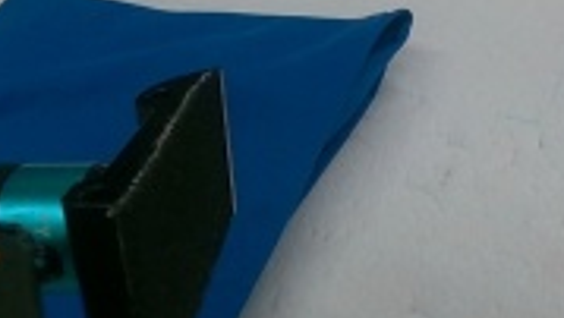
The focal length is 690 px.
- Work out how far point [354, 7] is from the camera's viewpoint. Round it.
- approximately 26 centimetres
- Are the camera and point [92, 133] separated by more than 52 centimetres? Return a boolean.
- false
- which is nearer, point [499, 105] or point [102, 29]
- point [499, 105]
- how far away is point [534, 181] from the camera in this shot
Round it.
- approximately 19 centimetres
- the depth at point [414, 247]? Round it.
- approximately 19 centimetres
